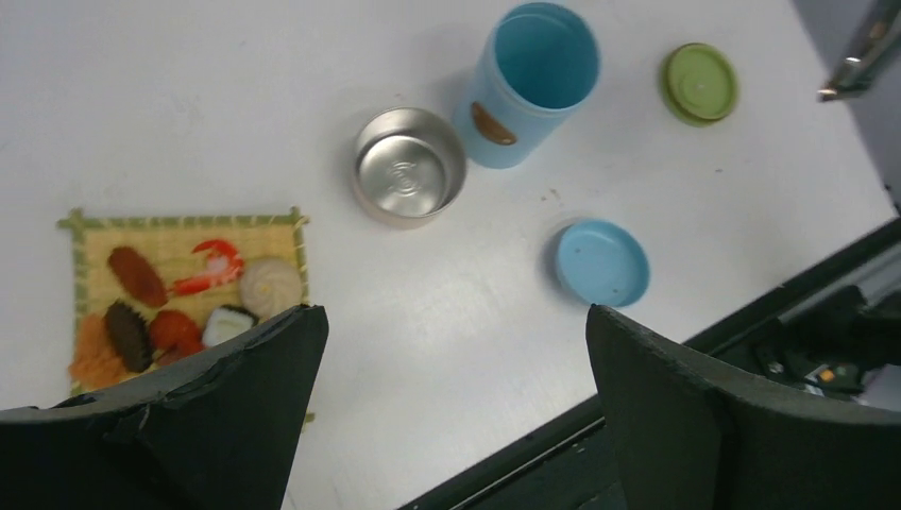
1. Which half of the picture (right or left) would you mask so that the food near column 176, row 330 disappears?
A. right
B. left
B.
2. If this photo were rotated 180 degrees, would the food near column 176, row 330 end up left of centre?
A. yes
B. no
B.
